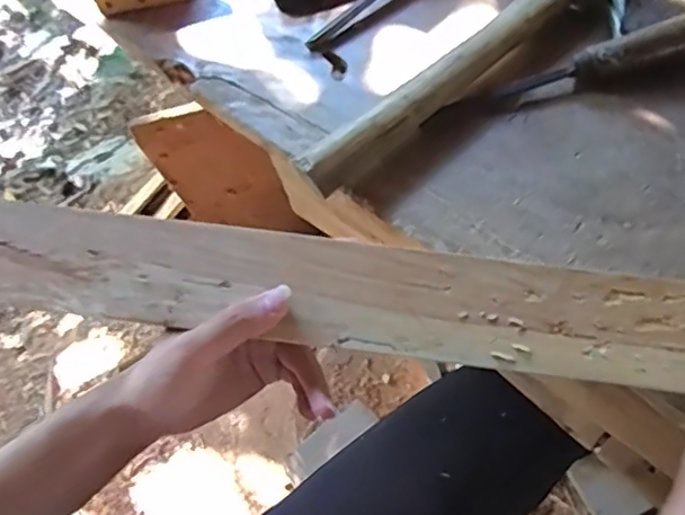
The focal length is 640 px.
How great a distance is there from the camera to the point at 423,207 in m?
0.443

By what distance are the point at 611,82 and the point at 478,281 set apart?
21.0cm

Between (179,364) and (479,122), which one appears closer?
(179,364)

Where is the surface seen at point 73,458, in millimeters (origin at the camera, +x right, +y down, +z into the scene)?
(-154, 120, 408)

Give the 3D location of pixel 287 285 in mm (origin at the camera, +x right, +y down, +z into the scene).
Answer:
(-28, 17, 377)

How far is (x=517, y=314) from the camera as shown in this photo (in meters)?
0.345

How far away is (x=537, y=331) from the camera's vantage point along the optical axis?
34.1cm

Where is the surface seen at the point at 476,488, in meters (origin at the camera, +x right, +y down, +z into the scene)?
(0.109, 0.188, 0.500)

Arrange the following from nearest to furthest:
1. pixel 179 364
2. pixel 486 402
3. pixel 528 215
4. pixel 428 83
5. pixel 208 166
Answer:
pixel 179 364, pixel 528 215, pixel 428 83, pixel 486 402, pixel 208 166

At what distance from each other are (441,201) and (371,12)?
0.645 ft

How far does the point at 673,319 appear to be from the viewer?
12.76 inches

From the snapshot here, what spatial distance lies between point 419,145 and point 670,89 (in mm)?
188

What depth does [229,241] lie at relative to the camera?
15.52 inches

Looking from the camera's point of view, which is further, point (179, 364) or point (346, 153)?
point (346, 153)

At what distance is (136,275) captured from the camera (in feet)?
1.320

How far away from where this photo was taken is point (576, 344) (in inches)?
13.15

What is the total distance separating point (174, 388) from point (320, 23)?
0.323m

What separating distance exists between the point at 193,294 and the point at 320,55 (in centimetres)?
24.2

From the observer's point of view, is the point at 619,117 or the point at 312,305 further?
the point at 619,117

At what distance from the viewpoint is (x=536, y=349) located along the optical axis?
0.338 metres

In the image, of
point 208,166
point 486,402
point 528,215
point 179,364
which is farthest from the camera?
point 208,166

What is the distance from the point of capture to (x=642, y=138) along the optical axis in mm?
425

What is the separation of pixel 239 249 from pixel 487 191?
0.168 metres
